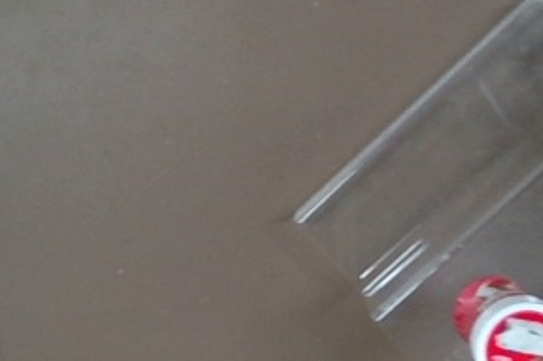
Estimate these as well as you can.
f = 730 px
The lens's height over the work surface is 55.9 cm.
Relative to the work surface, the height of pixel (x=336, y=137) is 0.0 cm.
